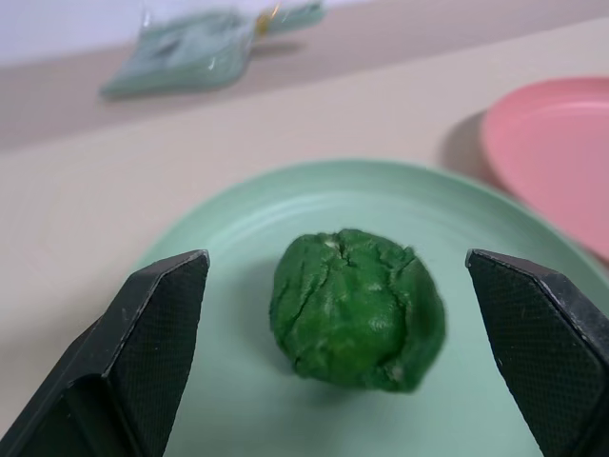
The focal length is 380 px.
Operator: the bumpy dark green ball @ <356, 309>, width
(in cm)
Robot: It measures about 5.9 centimeters.
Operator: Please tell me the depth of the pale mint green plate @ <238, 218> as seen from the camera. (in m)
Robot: It's 0.194 meters away.
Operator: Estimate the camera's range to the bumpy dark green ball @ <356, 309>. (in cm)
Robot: The bumpy dark green ball @ <356, 309> sits about 11.3 centimeters away.
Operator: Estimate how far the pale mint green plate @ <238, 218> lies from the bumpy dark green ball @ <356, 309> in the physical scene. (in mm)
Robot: Best guess: 100 millimeters.
